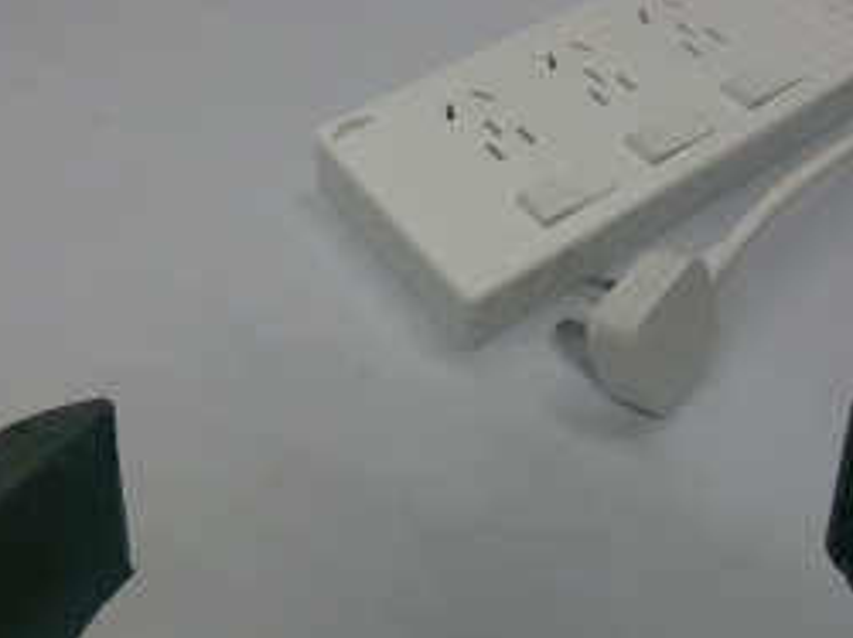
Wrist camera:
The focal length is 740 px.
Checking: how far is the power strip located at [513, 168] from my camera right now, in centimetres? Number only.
23.1

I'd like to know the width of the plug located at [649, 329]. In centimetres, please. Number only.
4.0

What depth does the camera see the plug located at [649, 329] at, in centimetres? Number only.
19.0

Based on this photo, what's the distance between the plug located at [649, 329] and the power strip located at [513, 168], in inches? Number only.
2.8

